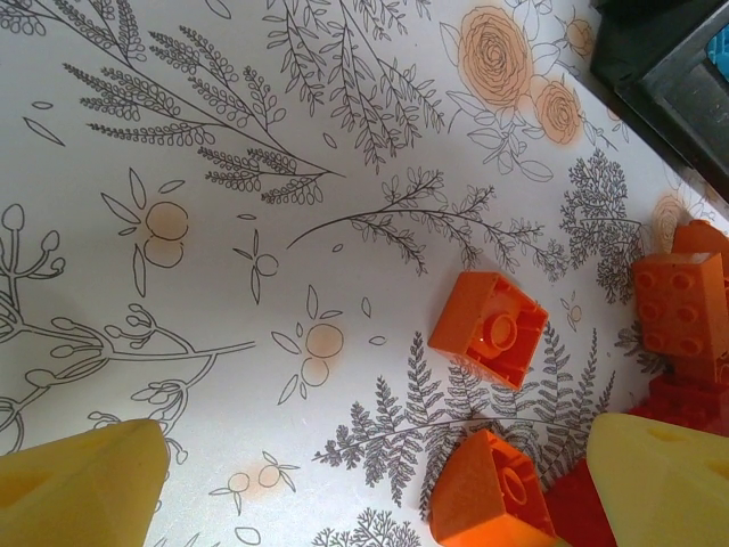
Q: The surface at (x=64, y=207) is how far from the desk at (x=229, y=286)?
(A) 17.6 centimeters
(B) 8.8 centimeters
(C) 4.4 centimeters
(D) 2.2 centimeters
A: C
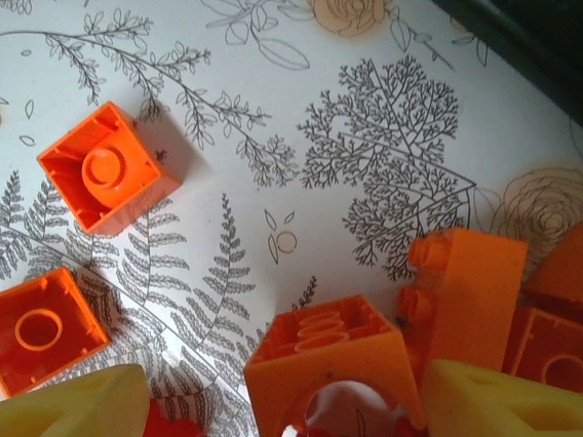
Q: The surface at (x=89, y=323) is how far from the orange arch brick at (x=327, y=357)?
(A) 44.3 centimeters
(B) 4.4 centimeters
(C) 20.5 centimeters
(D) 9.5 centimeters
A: D
